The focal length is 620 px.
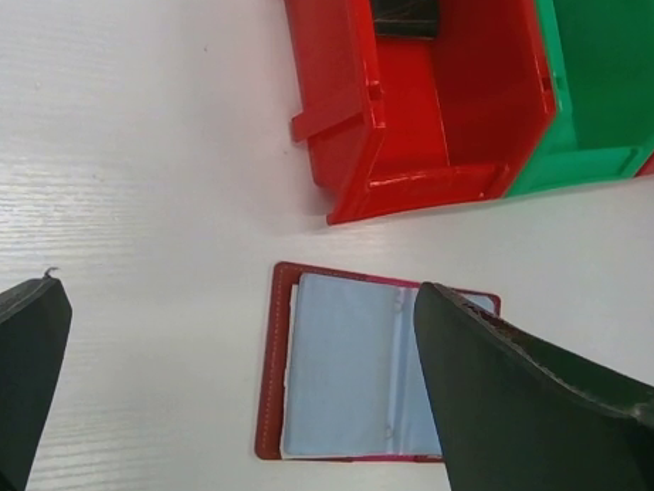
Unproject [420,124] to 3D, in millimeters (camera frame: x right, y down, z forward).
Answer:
(57, -76, 392)

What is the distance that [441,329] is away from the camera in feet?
0.429

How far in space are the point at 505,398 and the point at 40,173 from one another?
0.250 m

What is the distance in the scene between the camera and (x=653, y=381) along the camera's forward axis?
0.483m

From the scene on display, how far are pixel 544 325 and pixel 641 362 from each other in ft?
0.331

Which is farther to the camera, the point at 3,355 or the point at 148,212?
the point at 148,212

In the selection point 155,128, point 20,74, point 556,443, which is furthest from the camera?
point 155,128

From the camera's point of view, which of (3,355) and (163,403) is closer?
(3,355)

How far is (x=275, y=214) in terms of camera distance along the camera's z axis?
33.9cm

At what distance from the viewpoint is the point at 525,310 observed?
42.5 centimetres

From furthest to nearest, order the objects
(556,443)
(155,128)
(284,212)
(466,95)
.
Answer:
(466,95)
(284,212)
(155,128)
(556,443)

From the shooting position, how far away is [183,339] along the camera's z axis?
307 mm

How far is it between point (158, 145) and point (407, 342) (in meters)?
0.183

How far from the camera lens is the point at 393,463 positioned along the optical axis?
36.4 centimetres

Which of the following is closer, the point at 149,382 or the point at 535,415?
the point at 535,415

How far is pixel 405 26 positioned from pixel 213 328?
0.211 meters

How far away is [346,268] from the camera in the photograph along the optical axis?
0.359 m

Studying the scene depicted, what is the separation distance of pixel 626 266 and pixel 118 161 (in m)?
0.375

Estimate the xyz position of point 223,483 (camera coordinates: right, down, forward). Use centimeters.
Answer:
(-5.3, 12.1, 31.2)

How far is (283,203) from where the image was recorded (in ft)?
1.120

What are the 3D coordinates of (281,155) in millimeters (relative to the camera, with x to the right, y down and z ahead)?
(-26, -51, 343)

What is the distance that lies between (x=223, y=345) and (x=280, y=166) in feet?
0.337

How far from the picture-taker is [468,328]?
0.114m
